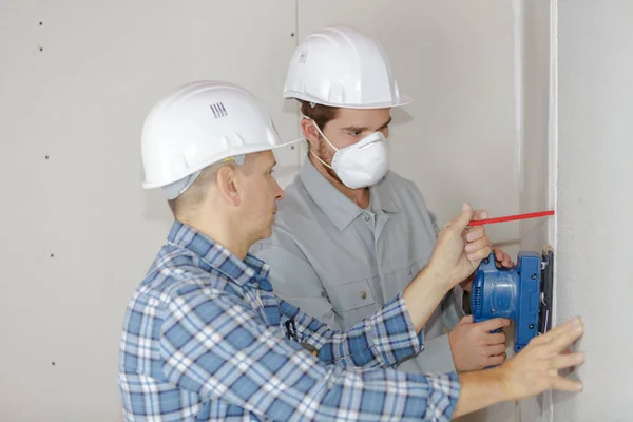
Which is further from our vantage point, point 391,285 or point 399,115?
point 399,115

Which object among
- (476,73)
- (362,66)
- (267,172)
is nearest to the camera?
(267,172)

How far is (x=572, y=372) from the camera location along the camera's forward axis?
1490 mm

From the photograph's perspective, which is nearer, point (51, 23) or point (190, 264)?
point (190, 264)

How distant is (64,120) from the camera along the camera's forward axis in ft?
9.09

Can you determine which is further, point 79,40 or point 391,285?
point 79,40

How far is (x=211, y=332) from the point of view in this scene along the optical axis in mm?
1258

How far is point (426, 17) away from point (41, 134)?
54.9 inches

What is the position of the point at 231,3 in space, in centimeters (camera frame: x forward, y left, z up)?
(263, 28, 69)

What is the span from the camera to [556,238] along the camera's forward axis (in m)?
1.63

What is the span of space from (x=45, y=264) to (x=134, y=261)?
1.10ft

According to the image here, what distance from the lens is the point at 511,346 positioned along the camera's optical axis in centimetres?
238

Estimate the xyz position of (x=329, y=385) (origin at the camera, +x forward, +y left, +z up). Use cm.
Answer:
(126, -2, -28)

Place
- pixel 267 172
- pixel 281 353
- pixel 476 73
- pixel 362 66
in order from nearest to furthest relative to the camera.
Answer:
pixel 281 353 → pixel 267 172 → pixel 362 66 → pixel 476 73

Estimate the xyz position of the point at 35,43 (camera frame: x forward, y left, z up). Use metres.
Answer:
(2.77, 0.98, 0.59)

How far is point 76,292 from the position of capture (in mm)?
2826

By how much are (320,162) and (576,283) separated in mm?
842

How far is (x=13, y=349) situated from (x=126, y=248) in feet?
1.93

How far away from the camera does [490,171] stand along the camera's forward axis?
8.39ft

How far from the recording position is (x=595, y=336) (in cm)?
132

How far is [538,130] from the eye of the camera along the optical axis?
2.10 m

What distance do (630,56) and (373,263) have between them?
1.10m

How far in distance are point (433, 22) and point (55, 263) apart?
1555mm
